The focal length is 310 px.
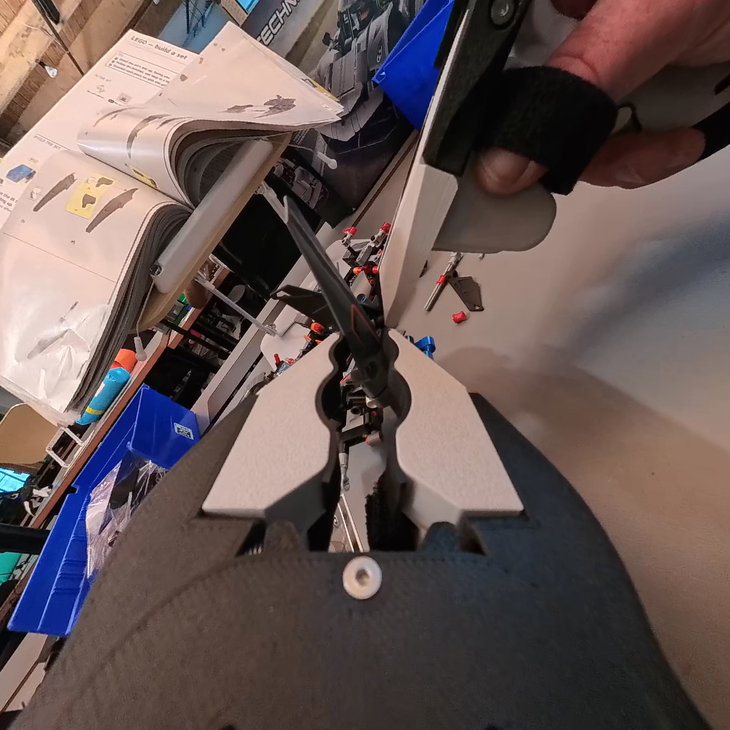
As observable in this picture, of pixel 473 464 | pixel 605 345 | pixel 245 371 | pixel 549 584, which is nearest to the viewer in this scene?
pixel 549 584

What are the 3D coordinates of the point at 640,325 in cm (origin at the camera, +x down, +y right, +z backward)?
(-1.9, 13.5, -15.0)

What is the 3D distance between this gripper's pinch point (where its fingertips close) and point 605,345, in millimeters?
123

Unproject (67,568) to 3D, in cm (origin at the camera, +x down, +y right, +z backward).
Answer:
(26.1, -38.0, -39.1)

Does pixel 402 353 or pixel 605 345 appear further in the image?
pixel 605 345

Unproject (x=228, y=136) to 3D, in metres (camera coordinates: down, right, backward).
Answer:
(-0.224, -0.134, -0.301)

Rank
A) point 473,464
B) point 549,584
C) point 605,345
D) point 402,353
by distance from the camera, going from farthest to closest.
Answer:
1. point 605,345
2. point 402,353
3. point 473,464
4. point 549,584

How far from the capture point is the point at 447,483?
6.8 centimetres

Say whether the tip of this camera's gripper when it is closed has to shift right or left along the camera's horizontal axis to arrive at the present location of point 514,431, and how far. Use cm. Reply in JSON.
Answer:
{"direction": "right", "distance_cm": 3.9}

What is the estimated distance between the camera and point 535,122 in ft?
0.306

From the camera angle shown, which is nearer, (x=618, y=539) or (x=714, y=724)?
(x=714, y=724)

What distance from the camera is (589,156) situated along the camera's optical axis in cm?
9.9

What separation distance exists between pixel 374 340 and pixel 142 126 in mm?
343

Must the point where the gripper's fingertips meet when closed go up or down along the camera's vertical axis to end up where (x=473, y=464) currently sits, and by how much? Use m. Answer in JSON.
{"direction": "down", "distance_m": 0.039}

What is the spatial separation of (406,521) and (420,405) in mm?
115

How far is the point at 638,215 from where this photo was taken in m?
0.179

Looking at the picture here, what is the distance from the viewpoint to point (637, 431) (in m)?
0.131

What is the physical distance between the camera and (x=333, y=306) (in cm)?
12.5

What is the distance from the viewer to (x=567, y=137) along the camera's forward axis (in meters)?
0.095

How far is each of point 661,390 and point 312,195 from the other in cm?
55.3

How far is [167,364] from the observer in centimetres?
182.7

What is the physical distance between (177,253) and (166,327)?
48.39 inches

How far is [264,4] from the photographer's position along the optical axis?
413 mm

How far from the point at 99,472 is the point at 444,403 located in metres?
0.703

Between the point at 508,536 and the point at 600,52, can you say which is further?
the point at 600,52

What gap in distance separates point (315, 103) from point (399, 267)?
38.2 centimetres

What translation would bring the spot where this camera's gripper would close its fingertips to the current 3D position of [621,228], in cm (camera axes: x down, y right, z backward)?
(-6.6, 15.2, -3.0)
